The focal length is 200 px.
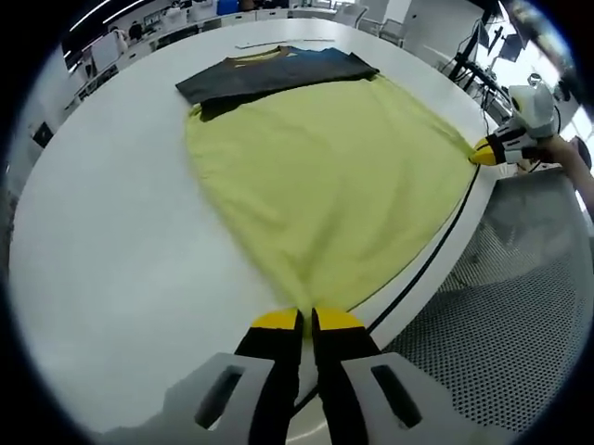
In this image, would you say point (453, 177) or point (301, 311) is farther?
point (453, 177)

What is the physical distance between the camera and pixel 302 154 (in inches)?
6.67

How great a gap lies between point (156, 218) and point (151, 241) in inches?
0.82

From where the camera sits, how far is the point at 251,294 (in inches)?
4.74

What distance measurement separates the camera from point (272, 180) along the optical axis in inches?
6.06

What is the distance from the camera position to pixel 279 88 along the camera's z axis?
0.215 m

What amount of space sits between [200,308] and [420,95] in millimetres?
476

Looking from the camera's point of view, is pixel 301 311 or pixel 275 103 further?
pixel 275 103

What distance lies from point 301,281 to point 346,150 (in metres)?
0.128

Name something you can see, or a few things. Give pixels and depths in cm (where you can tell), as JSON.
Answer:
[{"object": "yellow-green garment", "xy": [326, 176], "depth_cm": 16.2}, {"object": "dark folded garment", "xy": [278, 72], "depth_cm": 23.7}, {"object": "white round table", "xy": [112, 260]}, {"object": "black cord", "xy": [439, 248]}]

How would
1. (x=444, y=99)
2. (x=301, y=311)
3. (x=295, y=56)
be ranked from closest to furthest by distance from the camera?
(x=301, y=311), (x=295, y=56), (x=444, y=99)

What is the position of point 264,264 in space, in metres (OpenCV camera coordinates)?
(-0.027, 0.027, 0.128)

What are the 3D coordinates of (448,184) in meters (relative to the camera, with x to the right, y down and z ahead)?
(0.169, -0.046, 0.184)

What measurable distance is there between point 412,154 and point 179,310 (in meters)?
0.269

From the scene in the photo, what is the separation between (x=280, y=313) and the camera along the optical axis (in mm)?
104

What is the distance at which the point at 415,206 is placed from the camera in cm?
16.3

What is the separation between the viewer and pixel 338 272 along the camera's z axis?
132mm

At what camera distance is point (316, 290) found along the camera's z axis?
0.125 m
